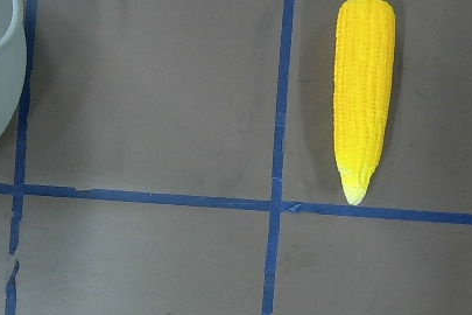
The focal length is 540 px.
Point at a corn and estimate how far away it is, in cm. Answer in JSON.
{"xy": [365, 27], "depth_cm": 46.6}
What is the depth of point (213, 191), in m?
0.52
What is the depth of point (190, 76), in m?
0.51
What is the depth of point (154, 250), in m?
0.52
